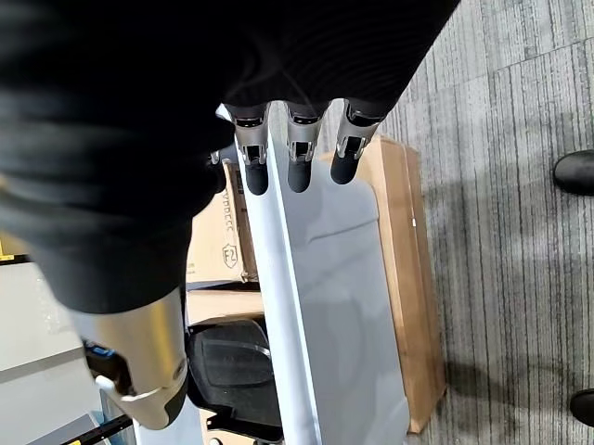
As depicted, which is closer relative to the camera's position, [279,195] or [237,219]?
[279,195]

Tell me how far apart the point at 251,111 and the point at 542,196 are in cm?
56.2

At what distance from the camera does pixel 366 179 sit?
0.443 meters

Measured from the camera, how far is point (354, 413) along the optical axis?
291mm

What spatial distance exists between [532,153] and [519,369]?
370 millimetres

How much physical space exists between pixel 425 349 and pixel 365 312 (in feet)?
0.778

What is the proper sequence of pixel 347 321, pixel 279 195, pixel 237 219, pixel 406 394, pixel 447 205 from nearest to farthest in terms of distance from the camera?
pixel 279 195, pixel 237 219, pixel 347 321, pixel 406 394, pixel 447 205

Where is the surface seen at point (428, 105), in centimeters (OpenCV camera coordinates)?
(27.5, -24.9, 55.5)

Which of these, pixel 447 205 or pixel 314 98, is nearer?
pixel 314 98

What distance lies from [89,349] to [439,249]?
60.6cm

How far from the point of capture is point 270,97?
0.081m

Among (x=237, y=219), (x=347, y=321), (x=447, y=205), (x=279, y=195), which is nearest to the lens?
(x=279, y=195)

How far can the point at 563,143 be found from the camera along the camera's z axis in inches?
17.91

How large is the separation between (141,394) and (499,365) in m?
0.649

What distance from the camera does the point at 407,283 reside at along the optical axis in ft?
1.519

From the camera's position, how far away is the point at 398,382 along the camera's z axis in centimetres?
41.2

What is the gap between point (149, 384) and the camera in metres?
0.079

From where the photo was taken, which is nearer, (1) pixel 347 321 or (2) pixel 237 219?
(2) pixel 237 219

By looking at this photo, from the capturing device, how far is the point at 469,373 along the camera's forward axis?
558mm

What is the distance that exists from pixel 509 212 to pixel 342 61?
22.48 inches

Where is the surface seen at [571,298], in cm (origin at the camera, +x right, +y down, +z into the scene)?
(46.1, 9.8, 46.4)

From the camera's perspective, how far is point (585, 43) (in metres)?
0.427

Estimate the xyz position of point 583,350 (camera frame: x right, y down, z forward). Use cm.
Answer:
(48.0, 18.3, 46.0)
